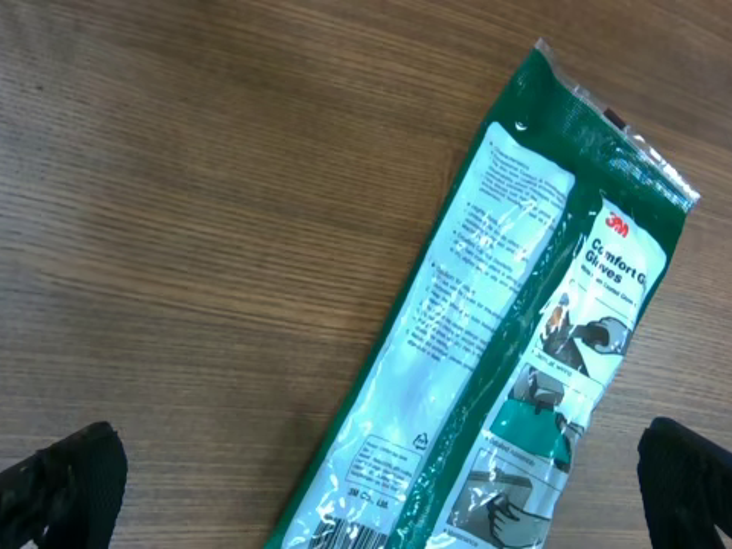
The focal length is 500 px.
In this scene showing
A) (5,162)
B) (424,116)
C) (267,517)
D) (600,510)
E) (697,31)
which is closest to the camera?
(5,162)

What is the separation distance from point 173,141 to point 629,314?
235 mm

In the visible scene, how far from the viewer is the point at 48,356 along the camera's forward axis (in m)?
0.193

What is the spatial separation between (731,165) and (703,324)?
0.101m

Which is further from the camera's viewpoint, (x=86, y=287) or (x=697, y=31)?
(x=697, y=31)

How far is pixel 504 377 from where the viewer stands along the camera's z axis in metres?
0.236

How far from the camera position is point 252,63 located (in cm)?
21.5

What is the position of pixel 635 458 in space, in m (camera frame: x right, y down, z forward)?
(0.048, 0.033, 0.087)

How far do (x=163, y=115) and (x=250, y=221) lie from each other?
5.5 cm

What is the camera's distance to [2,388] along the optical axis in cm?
18.9

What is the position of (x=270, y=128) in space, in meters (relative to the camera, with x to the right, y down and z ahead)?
(-0.041, -0.063, 0.217)

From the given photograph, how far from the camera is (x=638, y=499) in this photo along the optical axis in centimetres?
8.6

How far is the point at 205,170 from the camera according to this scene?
0.687ft

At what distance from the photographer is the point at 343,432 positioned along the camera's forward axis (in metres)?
0.216

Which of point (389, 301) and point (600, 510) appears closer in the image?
point (389, 301)

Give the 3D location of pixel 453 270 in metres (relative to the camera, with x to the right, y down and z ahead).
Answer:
(0.041, -0.002, 0.228)

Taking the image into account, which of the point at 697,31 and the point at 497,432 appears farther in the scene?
the point at 697,31

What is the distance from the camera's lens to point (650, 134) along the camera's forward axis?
0.279m

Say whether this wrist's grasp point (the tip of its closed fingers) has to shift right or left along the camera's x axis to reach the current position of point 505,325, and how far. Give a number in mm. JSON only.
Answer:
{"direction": "right", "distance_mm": 64}

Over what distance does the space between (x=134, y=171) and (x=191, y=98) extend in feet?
0.126

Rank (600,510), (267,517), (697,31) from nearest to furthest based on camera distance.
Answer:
1. (267,517)
2. (600,510)
3. (697,31)

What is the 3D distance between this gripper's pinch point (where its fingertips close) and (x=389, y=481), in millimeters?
135

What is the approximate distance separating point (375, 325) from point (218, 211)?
8.6cm

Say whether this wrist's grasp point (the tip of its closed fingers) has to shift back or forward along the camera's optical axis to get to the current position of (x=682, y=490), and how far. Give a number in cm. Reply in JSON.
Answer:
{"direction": "back", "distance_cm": 2.2}

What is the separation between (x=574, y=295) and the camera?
0.246m

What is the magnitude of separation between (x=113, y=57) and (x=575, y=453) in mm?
290

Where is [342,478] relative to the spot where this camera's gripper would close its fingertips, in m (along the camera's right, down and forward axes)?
(-0.013, 0.054, 0.118)
